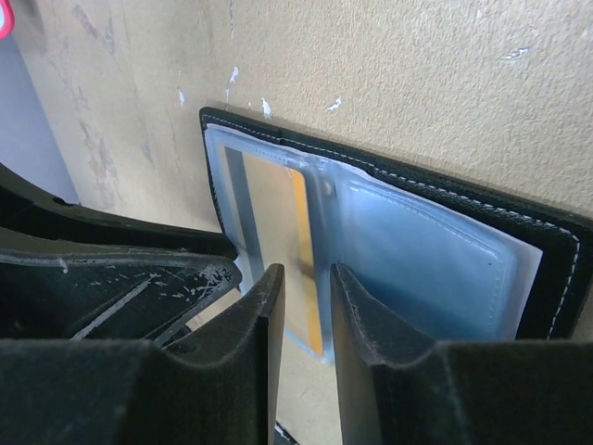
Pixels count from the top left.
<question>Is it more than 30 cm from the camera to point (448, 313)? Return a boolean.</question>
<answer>False</answer>
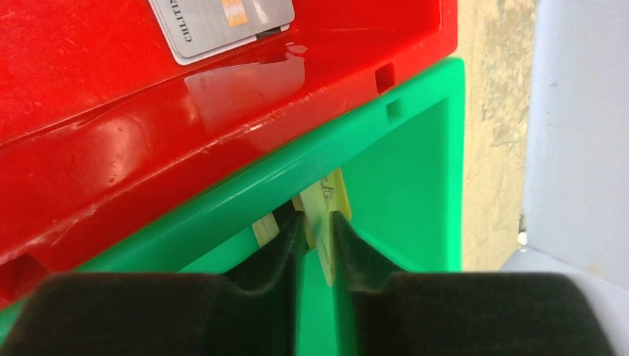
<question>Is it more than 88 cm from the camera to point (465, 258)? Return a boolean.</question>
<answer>False</answer>
